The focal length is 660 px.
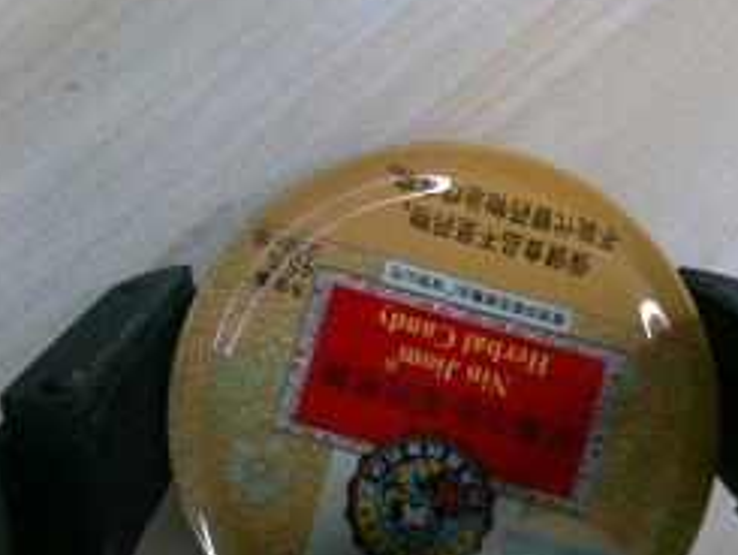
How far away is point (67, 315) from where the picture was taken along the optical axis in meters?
0.10

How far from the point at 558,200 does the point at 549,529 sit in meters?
0.04

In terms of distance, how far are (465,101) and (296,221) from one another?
42 mm

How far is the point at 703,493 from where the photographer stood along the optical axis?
0.248 feet

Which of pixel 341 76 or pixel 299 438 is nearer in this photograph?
pixel 299 438

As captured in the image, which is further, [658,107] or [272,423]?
[658,107]

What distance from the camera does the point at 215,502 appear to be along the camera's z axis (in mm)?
79

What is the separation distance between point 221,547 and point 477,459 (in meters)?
0.03

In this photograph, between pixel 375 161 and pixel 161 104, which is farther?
pixel 161 104

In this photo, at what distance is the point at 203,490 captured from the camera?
0.08 metres

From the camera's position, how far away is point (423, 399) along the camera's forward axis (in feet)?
0.27

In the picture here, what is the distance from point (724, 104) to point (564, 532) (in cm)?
7.5

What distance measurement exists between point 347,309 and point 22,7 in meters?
0.08

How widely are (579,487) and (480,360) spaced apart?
0.02 meters

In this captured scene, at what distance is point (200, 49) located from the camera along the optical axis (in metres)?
0.11

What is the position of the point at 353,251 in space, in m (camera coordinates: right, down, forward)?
(-0.002, -0.003, 0.083)

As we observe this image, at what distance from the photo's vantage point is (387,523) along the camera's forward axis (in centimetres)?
8.1

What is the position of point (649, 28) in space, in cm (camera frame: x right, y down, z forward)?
(4.7, -4.2, 10.9)

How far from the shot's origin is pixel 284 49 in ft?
0.35

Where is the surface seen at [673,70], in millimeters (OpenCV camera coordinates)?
(51, -35, 109)

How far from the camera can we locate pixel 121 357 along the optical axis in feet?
0.24
